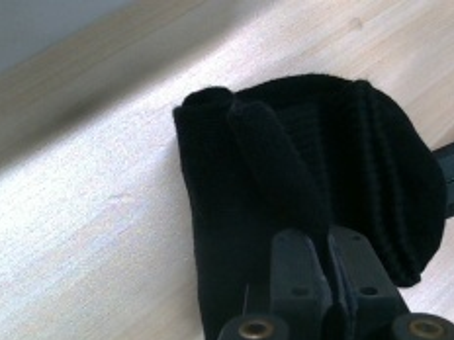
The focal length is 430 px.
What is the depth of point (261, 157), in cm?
10.8
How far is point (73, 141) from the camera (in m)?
0.147
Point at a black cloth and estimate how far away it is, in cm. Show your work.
Location: (355, 159)
Edge pixels: (193, 221), (445, 186)
Span in the image = √((445 − 193)² + (221 − 186)²) = 254 px
True span ≈ 8.6 cm
Distance from the camera = focal length × true span ÷ span in the image = 430 × 8.6 ÷ 254 = 14.6 cm
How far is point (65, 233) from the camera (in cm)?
14.5
